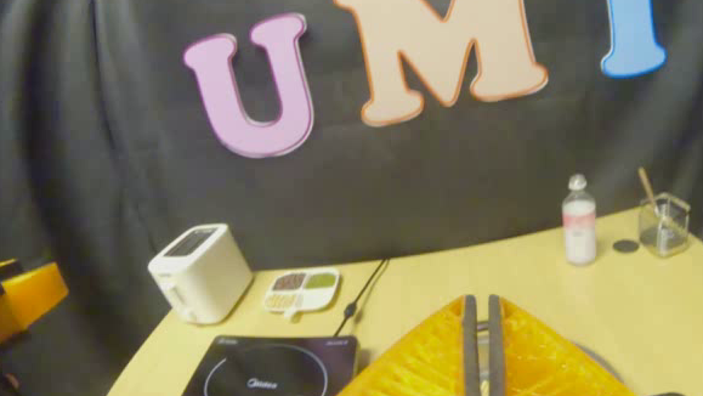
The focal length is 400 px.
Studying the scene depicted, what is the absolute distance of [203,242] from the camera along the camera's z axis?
31.14 inches

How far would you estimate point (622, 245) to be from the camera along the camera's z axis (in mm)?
618

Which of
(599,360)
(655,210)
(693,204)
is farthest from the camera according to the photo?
(693,204)

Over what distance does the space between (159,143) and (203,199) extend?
0.584 ft

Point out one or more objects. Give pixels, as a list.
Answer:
- small clear bottle [577,235]

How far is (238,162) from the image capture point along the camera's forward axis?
819 mm

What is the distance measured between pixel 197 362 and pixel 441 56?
2.630 feet

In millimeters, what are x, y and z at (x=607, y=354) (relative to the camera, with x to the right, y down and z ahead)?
(319, 263, 410)

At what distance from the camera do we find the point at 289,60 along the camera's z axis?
0.700 m

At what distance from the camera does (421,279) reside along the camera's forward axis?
2.481 feet

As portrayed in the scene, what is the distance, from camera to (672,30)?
0.519 meters

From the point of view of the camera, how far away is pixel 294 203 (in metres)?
0.839

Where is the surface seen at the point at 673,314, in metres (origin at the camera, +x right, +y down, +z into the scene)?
(0.446, 0.226, 0.409)

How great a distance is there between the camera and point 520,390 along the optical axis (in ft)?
0.273

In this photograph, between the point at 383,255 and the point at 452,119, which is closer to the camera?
the point at 452,119

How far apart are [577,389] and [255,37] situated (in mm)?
770

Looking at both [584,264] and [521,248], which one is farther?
[521,248]

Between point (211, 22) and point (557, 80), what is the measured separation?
70.7 cm
